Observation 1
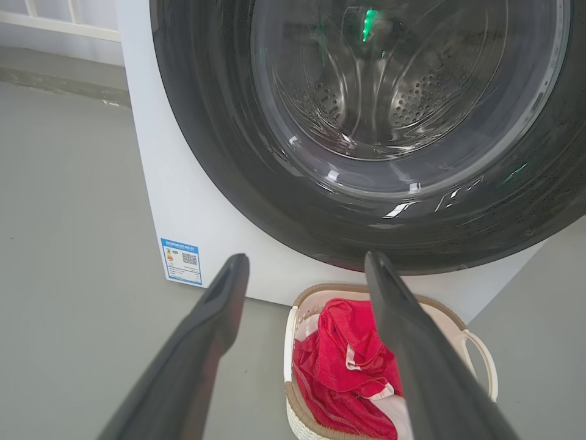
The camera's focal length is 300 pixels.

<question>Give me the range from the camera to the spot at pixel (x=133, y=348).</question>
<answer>roughly 52.4 centimetres</answer>
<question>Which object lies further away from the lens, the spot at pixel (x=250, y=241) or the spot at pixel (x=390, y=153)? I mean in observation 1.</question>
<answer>the spot at pixel (x=250, y=241)</answer>
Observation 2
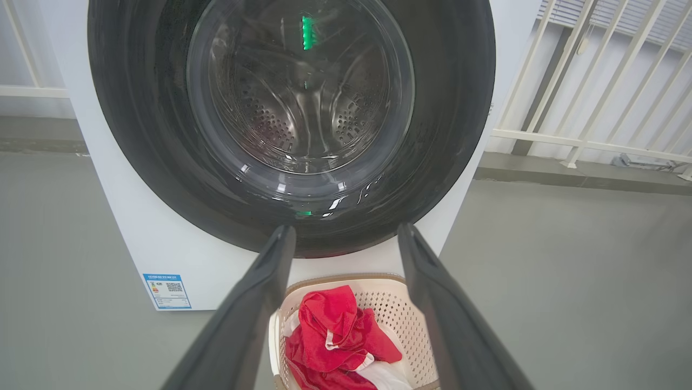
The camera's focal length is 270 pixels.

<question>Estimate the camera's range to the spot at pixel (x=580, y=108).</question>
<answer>roughly 142.7 centimetres</answer>
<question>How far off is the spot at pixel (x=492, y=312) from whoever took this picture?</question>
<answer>roughly 66.8 centimetres</answer>
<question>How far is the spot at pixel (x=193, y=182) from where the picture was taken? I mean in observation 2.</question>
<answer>roughly 37.3 centimetres</answer>
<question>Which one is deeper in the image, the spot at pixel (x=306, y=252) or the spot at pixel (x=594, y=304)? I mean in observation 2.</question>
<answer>the spot at pixel (x=594, y=304)</answer>
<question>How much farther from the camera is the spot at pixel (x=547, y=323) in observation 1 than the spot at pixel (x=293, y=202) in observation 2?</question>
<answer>24.6 centimetres</answer>
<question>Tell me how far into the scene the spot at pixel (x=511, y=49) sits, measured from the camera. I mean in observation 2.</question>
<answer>roughly 36.7 centimetres</answer>
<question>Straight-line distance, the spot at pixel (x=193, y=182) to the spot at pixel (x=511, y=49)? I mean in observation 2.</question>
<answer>roughly 49.2 centimetres</answer>
